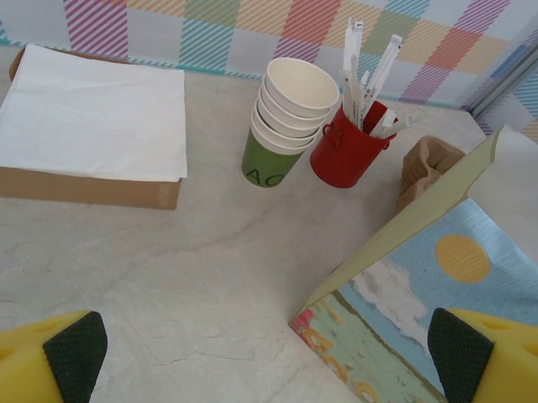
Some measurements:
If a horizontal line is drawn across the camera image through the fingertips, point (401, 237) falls above it.
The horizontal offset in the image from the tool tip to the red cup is 11.8 cm to the right.
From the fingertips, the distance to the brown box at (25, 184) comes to 36.8 cm.
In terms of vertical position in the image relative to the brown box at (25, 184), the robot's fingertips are further down.
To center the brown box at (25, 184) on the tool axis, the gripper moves 25.6 cm to the left and 6.4 cm down.
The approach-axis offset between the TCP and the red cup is 39.7 cm.
